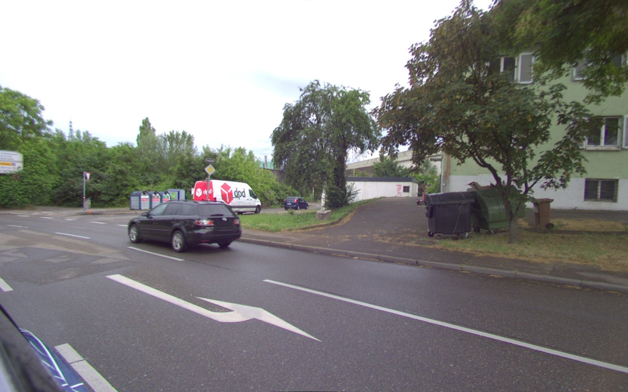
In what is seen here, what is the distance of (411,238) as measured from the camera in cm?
1073

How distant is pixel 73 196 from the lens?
121 ft

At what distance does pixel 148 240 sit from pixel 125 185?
1142 inches

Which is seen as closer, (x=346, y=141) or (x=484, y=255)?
(x=484, y=255)

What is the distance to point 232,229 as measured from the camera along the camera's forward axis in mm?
8313

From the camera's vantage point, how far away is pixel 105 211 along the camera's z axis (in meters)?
30.8

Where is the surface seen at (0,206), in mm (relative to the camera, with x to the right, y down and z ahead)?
(-25734, 983, 27184)

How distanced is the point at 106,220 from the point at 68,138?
1363 inches

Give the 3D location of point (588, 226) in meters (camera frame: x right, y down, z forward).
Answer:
(8.70, 0.95, 10.14)

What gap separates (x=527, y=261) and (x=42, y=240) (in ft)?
48.0

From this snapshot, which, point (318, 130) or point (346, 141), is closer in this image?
point (346, 141)

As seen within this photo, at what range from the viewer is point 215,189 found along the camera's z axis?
22768mm

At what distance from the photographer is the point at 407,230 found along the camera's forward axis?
12.0 meters

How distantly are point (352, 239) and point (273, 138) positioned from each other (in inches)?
366

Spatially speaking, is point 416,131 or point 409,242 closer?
point 416,131

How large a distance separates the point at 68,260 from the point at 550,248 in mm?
11992

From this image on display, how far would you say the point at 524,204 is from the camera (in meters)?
8.78

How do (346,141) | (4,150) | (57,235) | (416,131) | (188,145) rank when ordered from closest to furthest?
(416,131) < (57,235) < (346,141) < (4,150) < (188,145)

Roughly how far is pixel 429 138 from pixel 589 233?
551 centimetres

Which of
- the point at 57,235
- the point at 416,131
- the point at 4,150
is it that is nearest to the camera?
the point at 416,131

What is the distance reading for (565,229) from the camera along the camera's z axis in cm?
951

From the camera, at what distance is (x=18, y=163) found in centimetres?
2753

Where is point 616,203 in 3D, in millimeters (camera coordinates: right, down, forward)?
(12747, 338, 13540)
